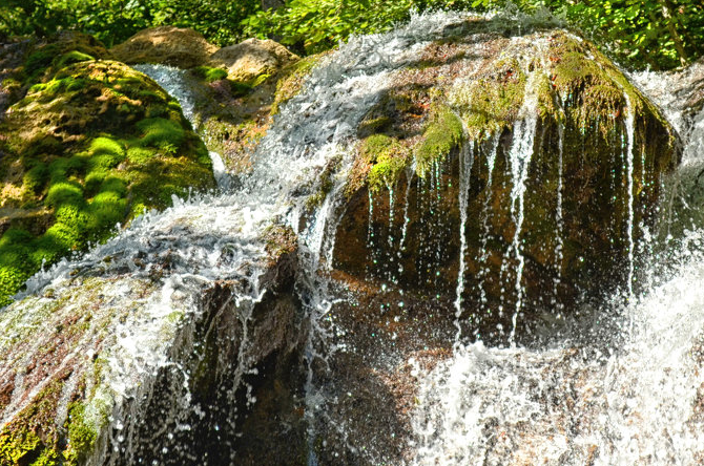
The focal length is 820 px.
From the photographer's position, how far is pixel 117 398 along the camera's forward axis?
13.3 ft

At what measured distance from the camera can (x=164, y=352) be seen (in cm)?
427

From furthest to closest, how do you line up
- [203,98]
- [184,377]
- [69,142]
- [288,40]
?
[288,40]
[203,98]
[69,142]
[184,377]

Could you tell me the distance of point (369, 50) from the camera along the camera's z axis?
25.4 ft

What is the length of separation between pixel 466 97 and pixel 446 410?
2.57 meters

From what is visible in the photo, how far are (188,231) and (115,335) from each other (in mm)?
1266

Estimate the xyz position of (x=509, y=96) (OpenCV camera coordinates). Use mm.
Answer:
(1212, -1058, 6209)

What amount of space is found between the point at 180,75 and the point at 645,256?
5.14m

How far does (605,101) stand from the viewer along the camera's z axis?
19.8ft

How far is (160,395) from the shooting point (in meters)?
4.20

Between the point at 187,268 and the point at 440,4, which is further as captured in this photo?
the point at 440,4

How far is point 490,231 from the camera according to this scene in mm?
5981

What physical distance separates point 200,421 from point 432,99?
10.7 ft

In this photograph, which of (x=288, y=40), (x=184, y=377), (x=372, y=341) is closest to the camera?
(x=184, y=377)

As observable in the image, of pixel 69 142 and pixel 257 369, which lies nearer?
pixel 257 369

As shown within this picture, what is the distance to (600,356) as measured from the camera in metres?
5.31

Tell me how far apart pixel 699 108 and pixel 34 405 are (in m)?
6.09

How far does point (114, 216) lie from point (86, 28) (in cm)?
723

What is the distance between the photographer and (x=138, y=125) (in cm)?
665

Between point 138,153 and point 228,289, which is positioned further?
point 138,153

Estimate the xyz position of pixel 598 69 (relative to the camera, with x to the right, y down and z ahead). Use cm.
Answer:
(197, -131, 635)

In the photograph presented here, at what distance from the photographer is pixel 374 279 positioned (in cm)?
584

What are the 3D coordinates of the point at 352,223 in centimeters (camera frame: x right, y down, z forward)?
(1, -7, 584)
